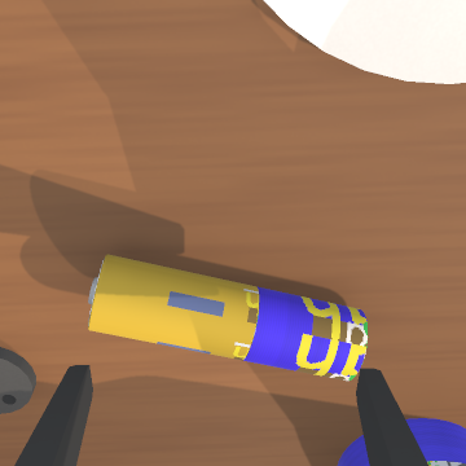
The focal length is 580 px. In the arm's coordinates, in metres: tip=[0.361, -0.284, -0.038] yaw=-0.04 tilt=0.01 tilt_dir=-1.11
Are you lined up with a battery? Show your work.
Battery: at (227, 319)
Spot straight below the gripper: (225, 311)
Offset right in the picture ~ 0.000 m
Offset up in the picture ~ -0.001 m
Picture right, in the arm's axes = (cos(yaw), sin(yaw)) = (cos(-0.04), sin(-0.04)) = (0.999, -0.040)
Picture up, in the arm's axes = (-sin(yaw), cos(yaw)) = (0.040, 0.999)
Move = offset right * picture right + offset up * picture up = 0.000 * (0.999, -0.040) + (-0.001) * (0.040, 0.999) = (0.000, -0.001) m
Target = tip + move = (0.361, -0.284) + (0.000, -0.001) = (0.361, -0.285) m
Distance to move = sqrt(0.000**2 + (-0.001)**2) = 0.001 m
Lined up (within 0.02 m)? 0.001 < 0.02, so yes
